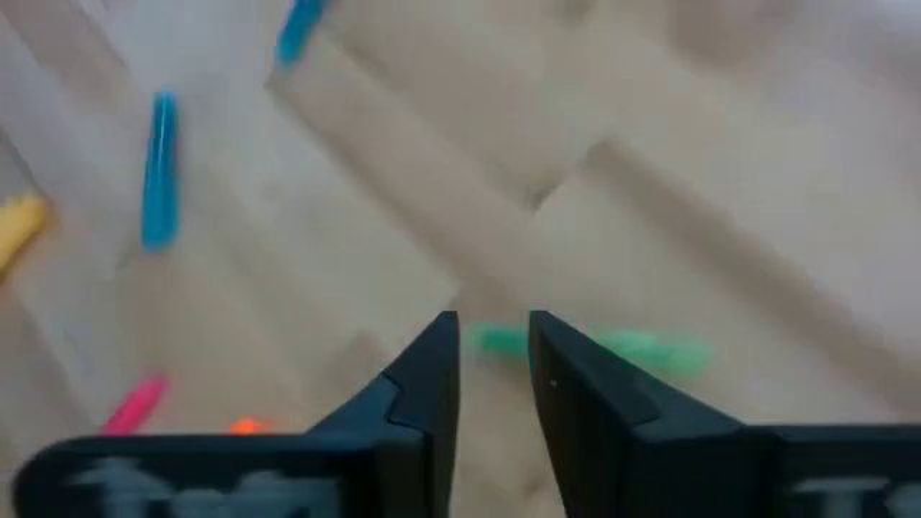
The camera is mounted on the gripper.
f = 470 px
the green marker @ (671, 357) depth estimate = 17.2 centimetres
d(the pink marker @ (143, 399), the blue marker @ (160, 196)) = 10.3 centimetres
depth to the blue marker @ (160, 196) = 24.5 centimetres
